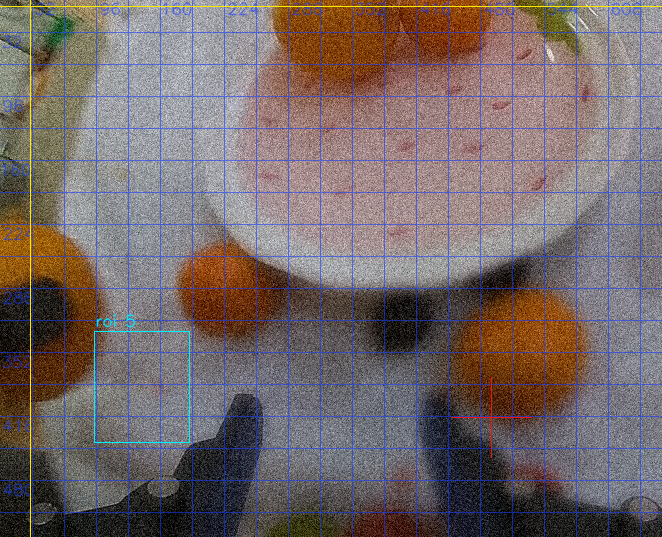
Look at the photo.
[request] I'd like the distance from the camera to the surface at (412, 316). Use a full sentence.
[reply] Relative to the camera, the surface at (412, 316) sits at a depth of 6.1 inches.
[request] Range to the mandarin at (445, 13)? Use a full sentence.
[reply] In camera coordinates, the mandarin at (445, 13) has a depth of 6.6 inches.
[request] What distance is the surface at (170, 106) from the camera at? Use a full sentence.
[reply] The camera is separated from the surface at (170, 106) by 9.4 inches.
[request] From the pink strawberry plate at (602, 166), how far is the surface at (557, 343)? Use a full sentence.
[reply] The actual distance between the pink strawberry plate at (602, 166) and the surface at (557, 343) is close to 2.5 inches.
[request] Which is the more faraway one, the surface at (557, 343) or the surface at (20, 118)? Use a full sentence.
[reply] For the surface at (557, 343) versus the surface at (20, 118), the deeper object is the surface at (20, 118).
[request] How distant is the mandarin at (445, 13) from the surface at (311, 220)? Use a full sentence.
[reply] The mandarin at (445, 13) lies at a distance from the surface at (311, 220) of about 4.5 inches.
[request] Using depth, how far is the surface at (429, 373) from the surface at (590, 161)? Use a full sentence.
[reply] The direct distance between the surface at (429, 373) and the surface at (590, 161) works out to 3.8 inches.
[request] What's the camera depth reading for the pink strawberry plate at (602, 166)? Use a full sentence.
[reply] The distance between the lens and the pink strawberry plate at (602, 166) is 4.8 inches.
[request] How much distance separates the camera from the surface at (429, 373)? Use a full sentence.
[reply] Seen from the camera, the surface at (429, 373) lies at a depth of 5.9 inches.
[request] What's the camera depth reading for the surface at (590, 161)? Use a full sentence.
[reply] Looking through the camera, the surface at (590, 161) is about 5.0 inches away.
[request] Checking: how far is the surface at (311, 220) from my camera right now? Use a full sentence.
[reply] The camera sees the surface at (311, 220) at a depth of 7.3 inches.
